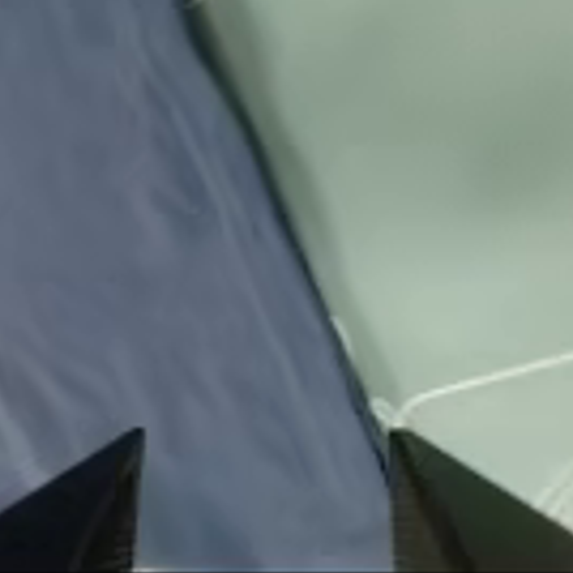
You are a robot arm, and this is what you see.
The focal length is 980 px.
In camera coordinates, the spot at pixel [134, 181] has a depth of 0.29 m.
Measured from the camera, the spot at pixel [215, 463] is 0.32 m away.
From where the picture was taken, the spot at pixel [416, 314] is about 0.25 m away.
